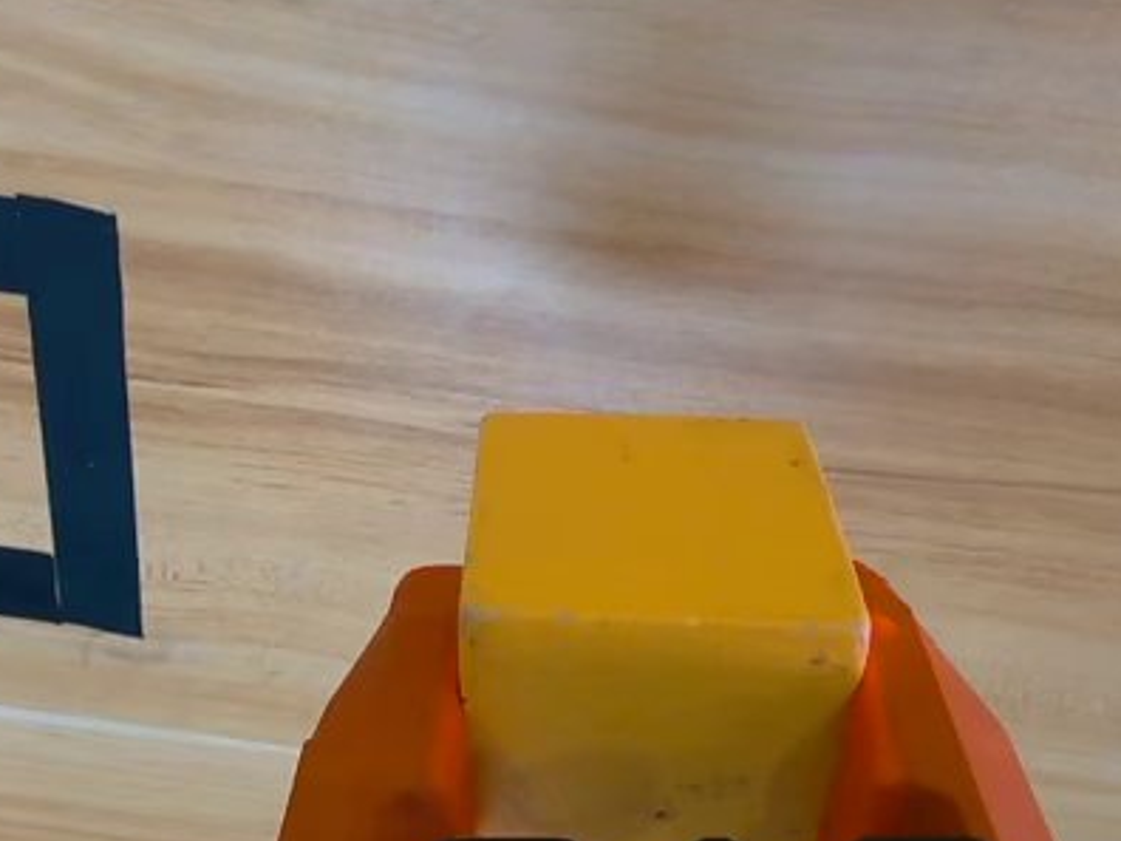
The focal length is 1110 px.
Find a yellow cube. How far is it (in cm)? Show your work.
Pixel: (658, 573)
Endpoints: (458, 639), (869, 652)
Size in pixels = sqrt((869 - 458)**2 + (652 - 639)**2) = 411 px
Actual size ~ 4.4 cm
Depth = focal length * actual size / size in pixels = 1110 * 4.4 / 411 = 11.9 cm
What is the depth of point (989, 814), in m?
0.100
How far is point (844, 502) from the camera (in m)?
0.242
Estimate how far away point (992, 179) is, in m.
0.207
